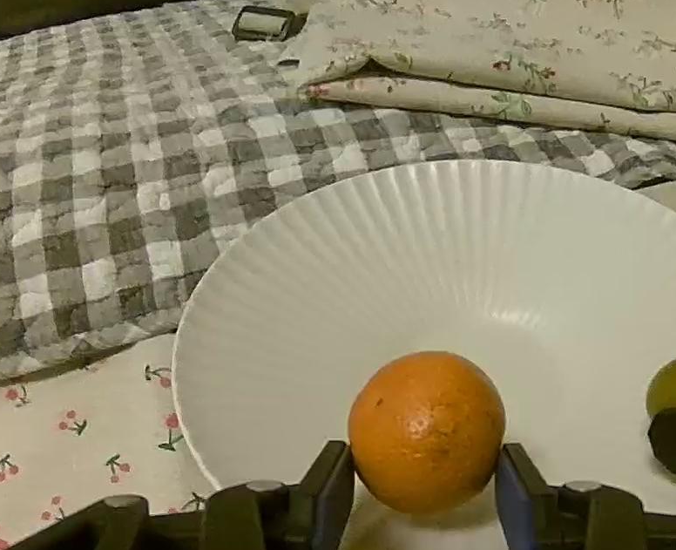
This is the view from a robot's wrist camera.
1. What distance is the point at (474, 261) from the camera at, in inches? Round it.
That's 11 in.
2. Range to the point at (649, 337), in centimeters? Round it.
Somewhere near 23 cm.
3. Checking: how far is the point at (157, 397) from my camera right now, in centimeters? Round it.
24 cm or so.
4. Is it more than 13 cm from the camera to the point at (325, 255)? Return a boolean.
True
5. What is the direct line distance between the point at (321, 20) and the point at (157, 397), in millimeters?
Around 278 mm, point to point.
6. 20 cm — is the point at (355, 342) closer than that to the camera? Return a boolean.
False
